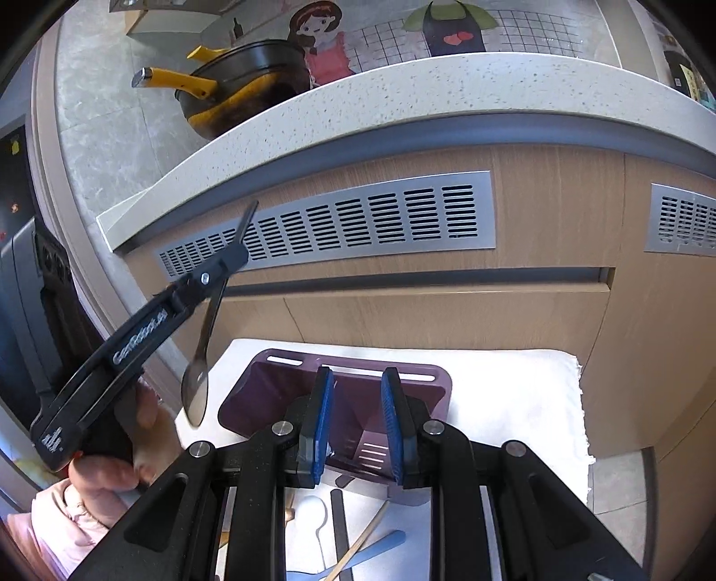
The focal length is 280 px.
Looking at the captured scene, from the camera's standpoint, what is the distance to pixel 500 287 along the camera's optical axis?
0.28m

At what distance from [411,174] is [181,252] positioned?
408 mm

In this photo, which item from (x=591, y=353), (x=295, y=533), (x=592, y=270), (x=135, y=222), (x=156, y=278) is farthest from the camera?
(x=156, y=278)

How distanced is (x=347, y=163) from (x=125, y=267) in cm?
66.0

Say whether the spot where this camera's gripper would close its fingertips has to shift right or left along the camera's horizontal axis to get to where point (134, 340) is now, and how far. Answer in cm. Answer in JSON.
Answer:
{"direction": "left", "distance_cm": 8.9}

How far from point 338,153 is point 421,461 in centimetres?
26.7

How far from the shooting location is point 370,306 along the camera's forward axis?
1.156 ft

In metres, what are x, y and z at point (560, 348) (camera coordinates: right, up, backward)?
(0.265, -0.059, -0.282)

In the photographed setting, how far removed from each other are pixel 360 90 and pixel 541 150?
0.17 m

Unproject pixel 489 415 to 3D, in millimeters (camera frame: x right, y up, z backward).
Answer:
(140, -119, -249)

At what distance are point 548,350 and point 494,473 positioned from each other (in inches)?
11.81

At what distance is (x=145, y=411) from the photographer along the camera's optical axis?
0.11 meters

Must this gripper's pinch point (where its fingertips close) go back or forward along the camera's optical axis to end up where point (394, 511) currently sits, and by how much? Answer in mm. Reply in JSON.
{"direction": "forward", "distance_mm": 69}

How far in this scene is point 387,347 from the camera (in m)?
0.39

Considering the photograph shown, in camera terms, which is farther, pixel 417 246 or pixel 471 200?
pixel 417 246

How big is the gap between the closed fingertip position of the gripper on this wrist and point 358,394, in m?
0.11

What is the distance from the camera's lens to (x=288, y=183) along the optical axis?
28.2 cm

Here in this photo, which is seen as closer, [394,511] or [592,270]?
[394,511]

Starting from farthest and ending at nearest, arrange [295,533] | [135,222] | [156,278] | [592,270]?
[156,278]
[135,222]
[592,270]
[295,533]

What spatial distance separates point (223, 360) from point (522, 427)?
47.2cm

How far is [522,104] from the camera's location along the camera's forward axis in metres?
0.14

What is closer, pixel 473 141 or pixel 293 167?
pixel 473 141

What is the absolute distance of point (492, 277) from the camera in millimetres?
279

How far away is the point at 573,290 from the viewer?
240mm

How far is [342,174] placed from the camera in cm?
25.9

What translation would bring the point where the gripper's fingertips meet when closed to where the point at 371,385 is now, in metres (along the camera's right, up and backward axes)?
(0.011, -0.029, -0.084)

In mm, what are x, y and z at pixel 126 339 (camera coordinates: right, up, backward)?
(-90, -14, -79)
